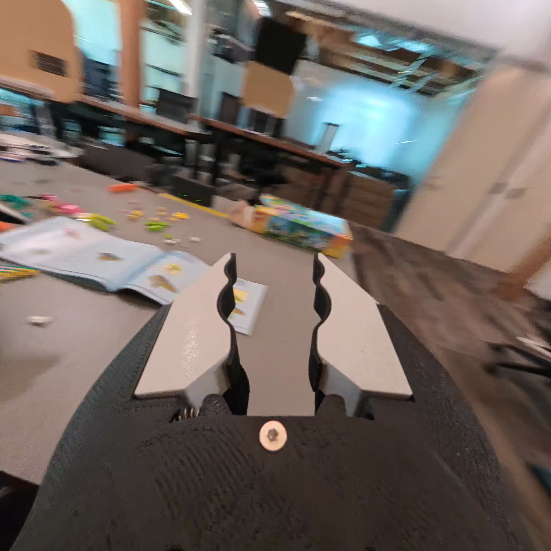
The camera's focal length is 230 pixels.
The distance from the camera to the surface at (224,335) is 7.9 cm.
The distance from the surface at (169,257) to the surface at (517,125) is 468.8 cm.
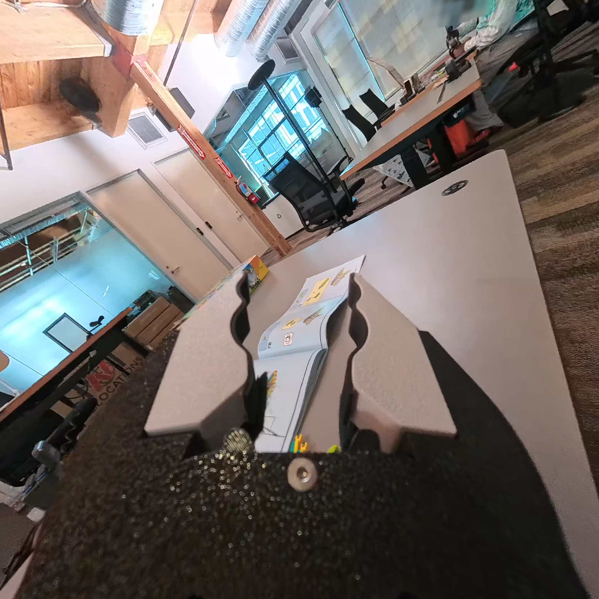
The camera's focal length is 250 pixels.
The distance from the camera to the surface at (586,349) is 70.6 cm.
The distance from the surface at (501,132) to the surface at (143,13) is 325.4 cm.
